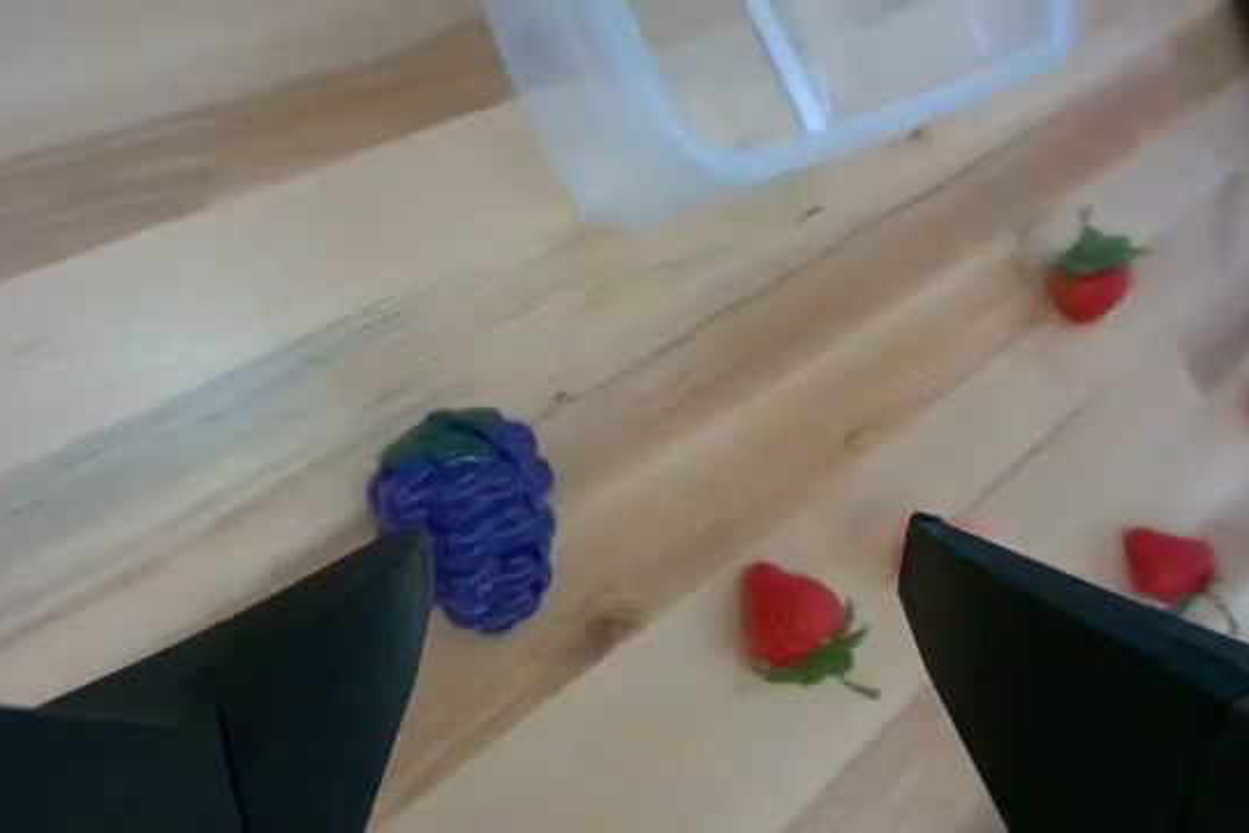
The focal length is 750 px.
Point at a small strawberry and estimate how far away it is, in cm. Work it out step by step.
Pixel: (1090, 278)
Endpoints: (1061, 255), (1127, 294)
Size in pixels = sqrt((1127 - 1061)**2 + (294 - 255)**2) = 77 px
Physical size ~ 3.2 cm
Depth = focal length * physical size / size in pixels = 750 * 3.2 / 77 = 31.2 cm
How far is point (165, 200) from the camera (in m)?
0.206
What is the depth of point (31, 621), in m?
0.182
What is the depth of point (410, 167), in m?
0.235
